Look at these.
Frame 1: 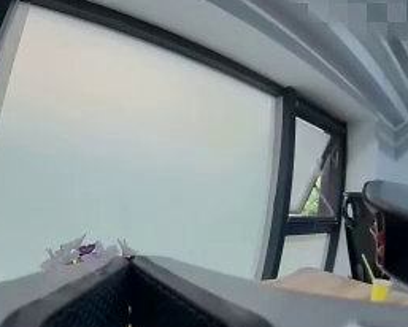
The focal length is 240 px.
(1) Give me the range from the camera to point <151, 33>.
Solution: 1.0 m
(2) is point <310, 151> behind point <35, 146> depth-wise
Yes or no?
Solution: yes
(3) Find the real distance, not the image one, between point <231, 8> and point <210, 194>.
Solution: 0.9 m
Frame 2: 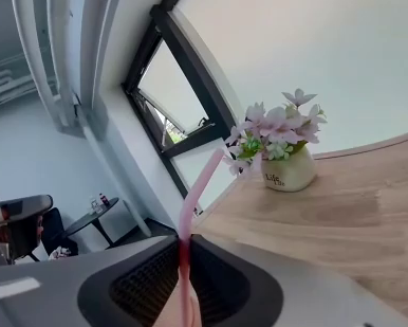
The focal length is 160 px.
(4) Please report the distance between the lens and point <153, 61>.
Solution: 1.1 m
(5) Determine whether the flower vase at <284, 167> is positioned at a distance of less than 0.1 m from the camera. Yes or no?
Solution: no
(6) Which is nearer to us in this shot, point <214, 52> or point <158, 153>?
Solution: point <214, 52>
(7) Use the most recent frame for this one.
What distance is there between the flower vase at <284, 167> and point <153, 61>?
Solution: 1.3 m
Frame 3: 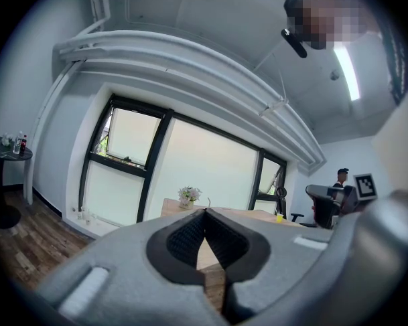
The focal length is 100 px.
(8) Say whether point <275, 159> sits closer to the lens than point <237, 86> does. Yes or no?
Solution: no
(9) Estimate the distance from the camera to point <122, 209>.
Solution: 1.0 m
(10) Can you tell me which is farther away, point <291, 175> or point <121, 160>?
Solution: point <291, 175>
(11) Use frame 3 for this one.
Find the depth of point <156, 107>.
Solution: 1.2 m
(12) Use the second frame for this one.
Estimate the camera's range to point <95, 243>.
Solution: 1.8 m
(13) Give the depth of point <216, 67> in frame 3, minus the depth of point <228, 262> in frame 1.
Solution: -0.6 m
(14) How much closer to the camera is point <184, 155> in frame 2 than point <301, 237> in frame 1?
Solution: 0.4 m
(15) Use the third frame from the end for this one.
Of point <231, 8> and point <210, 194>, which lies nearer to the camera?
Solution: point <231, 8>
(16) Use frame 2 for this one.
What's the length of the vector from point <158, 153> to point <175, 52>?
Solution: 1.0 m
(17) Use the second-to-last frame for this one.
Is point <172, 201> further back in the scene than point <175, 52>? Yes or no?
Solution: yes
